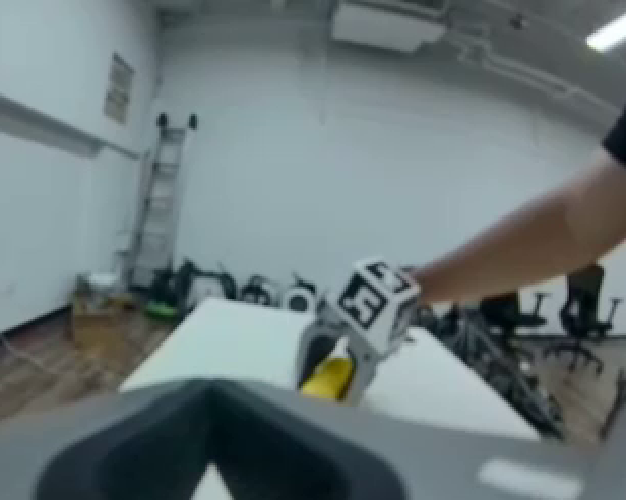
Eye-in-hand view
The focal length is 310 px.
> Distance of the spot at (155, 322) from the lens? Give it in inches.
About 86.9 inches from the camera.
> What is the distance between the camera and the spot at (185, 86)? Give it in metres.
It's 2.697 metres away.
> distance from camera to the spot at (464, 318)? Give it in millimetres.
Roughly 2748 millimetres.
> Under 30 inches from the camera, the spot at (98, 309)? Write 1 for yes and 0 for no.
0
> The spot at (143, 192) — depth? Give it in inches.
105.9 inches.
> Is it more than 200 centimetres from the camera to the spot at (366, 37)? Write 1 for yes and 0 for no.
1
